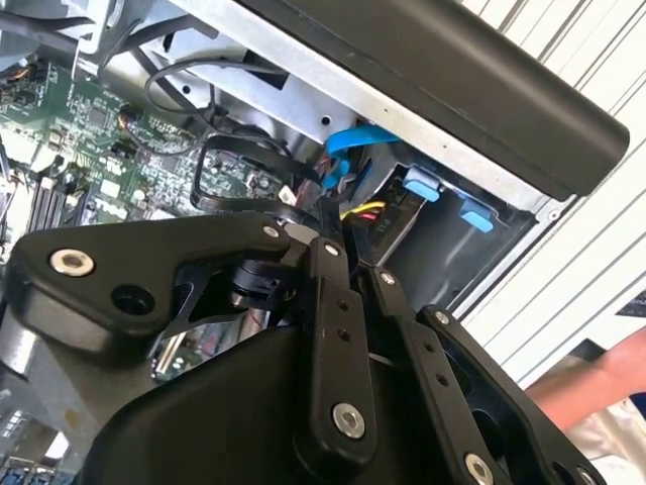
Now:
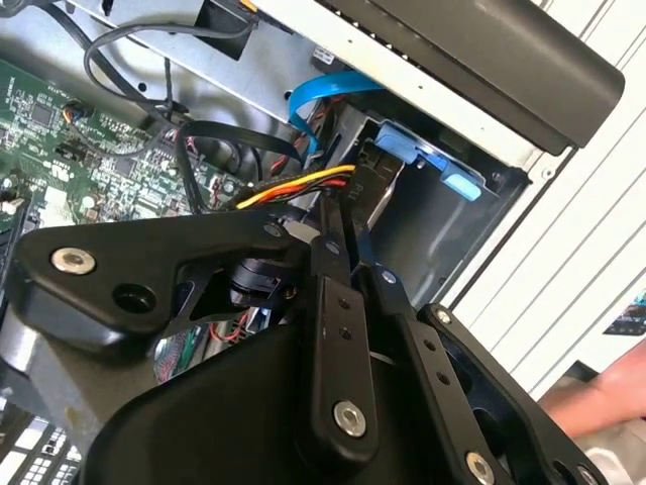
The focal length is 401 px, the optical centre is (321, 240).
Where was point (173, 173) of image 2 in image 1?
[213, 170]
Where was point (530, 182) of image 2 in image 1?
[537, 222]
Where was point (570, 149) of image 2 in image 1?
[575, 196]
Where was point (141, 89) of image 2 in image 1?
[185, 91]
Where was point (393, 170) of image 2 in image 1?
[417, 203]
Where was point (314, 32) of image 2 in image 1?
[354, 102]
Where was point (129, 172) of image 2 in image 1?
[175, 168]
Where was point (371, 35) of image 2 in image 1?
[404, 105]
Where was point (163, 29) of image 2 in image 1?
[215, 64]
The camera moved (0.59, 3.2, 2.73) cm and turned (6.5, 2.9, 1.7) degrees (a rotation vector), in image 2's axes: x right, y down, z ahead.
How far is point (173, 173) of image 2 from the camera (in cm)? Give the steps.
In image 1: (213, 170)
Lens distortion: small
With the camera's turn undone = (213, 170) rotated by (-6.5, -2.9, -1.7) degrees = (191, 219)
Disparity in y = 219 − 173 = 46 px
Pixels from centre = 219 − 240 = -21 px
Depth = (focal length × move down − pixels from centre × move ahead) / disparity = (401 × 3.2 − (-21) × 2.73) / 46 = (1283.2 − (-57.33)) / 46 = 1340.53 / 46 = 29.1 cm
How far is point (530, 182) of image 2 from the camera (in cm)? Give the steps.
In image 1: (537, 222)
Lens distortion: small
With the camera's turn undone = (537, 222) rotated by (-6.5, -2.9, -1.7) degrees = (512, 261)
Disparity in y = 261 − 182 = 79 px
Pixels from centre = 261 − 240 = 21 px
Depth = (focal length × move down − pixels from centre × move ahead) / disparity = (401 × 3.2 − 21 × 2.73) / 79 = (1283.2 − 57.33) / 79 = 1225.87 / 79 = 15.5 cm
